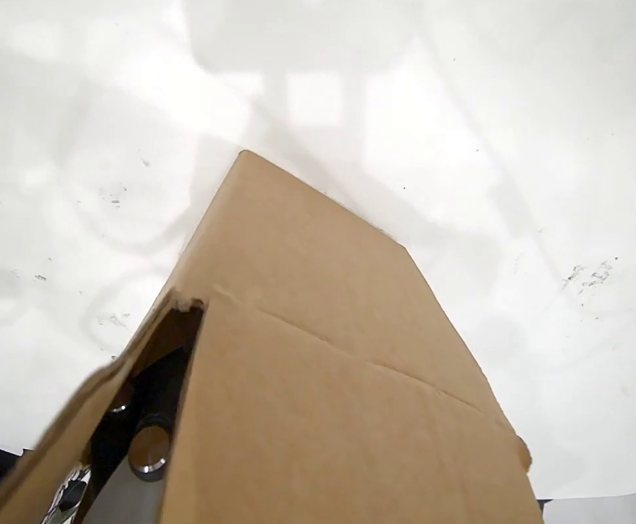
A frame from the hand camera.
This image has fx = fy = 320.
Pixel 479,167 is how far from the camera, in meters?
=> 0.126 m
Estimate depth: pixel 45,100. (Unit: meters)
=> 0.093 m
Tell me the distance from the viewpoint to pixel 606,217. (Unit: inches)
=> 5.8 in
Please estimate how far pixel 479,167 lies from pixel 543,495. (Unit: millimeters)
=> 417 mm
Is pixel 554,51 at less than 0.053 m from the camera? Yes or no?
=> no
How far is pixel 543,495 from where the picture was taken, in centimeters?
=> 36.1 cm
